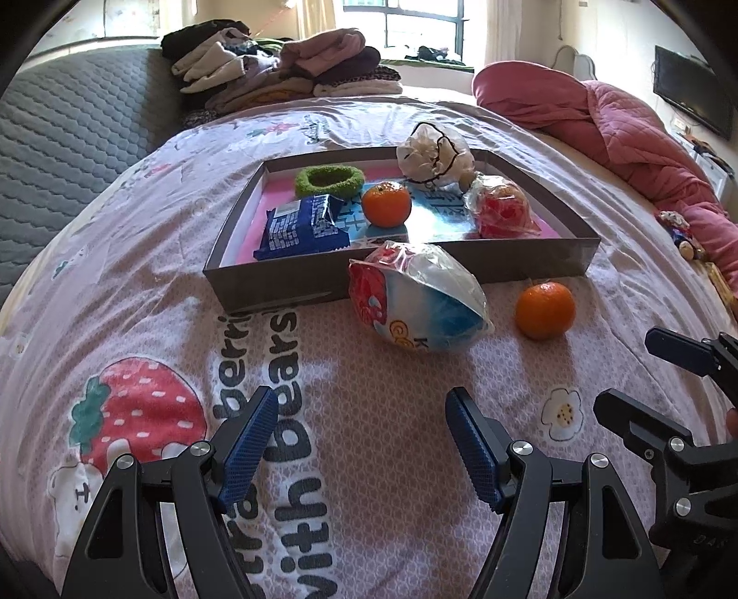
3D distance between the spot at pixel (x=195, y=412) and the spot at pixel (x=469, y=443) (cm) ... 13.0
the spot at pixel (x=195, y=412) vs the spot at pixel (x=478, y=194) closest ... spot at pixel (x=195, y=412)
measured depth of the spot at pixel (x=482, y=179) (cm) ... 19.0
